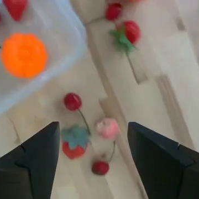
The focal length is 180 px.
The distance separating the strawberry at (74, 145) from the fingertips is 11.3 cm.
